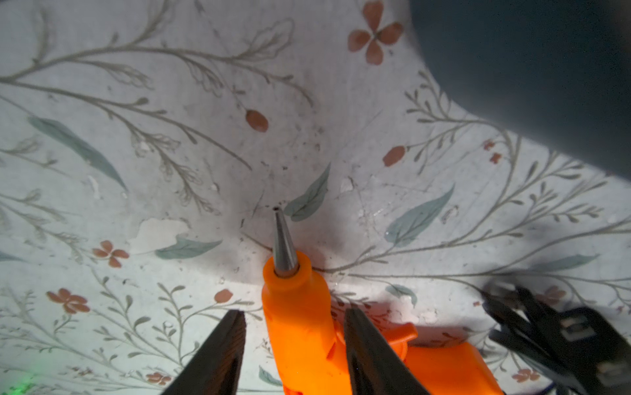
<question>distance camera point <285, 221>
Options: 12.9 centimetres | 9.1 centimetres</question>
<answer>9.1 centimetres</answer>
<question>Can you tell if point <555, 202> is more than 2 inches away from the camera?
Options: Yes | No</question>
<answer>Yes</answer>
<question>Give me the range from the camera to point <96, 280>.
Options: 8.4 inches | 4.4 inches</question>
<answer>4.4 inches</answer>
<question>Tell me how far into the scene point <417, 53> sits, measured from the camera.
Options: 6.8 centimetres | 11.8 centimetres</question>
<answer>6.8 centimetres</answer>
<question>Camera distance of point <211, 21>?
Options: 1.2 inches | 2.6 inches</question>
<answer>2.6 inches</answer>
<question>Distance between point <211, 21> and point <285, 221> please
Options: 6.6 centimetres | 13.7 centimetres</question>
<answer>6.6 centimetres</answer>
